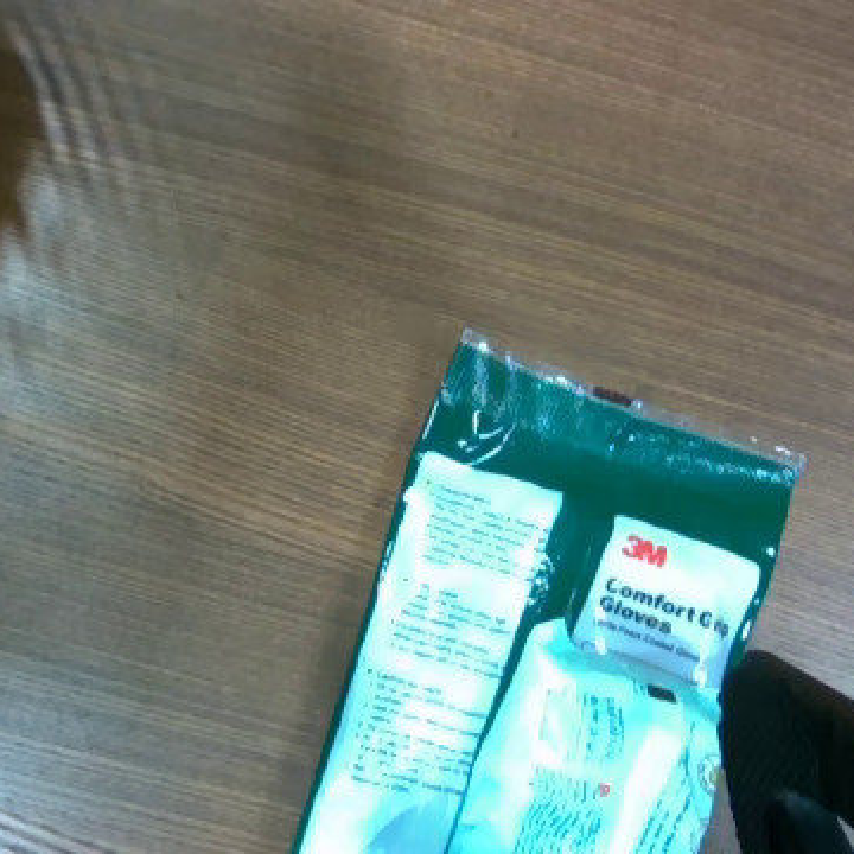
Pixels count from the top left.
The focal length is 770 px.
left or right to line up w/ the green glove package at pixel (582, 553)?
Right.
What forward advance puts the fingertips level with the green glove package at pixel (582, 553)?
15.4 centimeters.
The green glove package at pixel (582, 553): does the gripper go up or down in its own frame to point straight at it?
Down.
